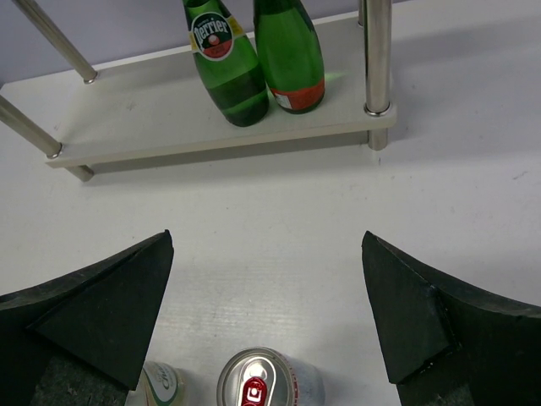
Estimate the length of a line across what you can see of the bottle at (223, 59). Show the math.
Physical size: about 6.2 cm
Edges: (198, 70), (252, 48)
Size in pixels = sqrt((252 - 198)^2 + (70 - 48)^2) = 58 px
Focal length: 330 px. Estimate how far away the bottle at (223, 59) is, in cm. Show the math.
Depth = focal length * physical size / size in pixels = 330 * 6.2 / 58 = 35.3 cm
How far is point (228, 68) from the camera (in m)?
0.340
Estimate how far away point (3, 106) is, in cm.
41.2
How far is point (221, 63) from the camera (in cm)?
33.4
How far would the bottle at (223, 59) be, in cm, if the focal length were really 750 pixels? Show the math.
Depth = focal length * physical size / size in pixels = 750 * 6.2 / 58 = 80.2 cm
